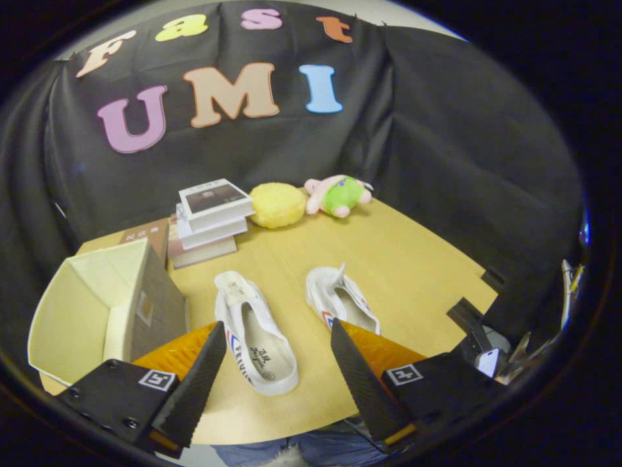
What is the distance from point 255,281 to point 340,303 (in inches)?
7.72

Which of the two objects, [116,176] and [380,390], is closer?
[380,390]

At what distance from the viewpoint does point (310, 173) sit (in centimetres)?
96.7

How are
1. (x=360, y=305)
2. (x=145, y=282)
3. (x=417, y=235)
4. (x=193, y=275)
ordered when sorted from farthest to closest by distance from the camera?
(x=417, y=235)
(x=193, y=275)
(x=360, y=305)
(x=145, y=282)

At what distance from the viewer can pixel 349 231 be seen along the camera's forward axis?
574 millimetres

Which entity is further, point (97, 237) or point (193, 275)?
point (97, 237)

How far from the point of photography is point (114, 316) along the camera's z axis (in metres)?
0.264

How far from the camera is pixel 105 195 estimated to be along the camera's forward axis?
0.592m

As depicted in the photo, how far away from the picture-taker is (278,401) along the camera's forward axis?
199 millimetres

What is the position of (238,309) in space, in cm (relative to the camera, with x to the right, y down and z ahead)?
(-10.2, 12.6, 27.7)

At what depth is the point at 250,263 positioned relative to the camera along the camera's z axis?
46.2 cm

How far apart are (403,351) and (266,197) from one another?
53.3cm

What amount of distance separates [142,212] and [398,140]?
133.3 cm

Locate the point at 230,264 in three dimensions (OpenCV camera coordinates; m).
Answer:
(-0.180, 0.081, 0.456)

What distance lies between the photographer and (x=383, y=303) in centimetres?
36.8

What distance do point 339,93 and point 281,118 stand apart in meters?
0.318

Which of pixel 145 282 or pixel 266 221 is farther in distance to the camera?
pixel 266 221

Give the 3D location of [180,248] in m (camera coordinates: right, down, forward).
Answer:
(-0.307, 0.038, 0.436)

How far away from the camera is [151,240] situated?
45.7 centimetres

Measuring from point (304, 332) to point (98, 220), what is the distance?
105.0cm

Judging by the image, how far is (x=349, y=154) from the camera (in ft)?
3.220

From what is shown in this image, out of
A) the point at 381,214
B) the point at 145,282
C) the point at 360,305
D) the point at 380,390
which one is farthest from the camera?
the point at 381,214

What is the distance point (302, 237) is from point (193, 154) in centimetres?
60.7
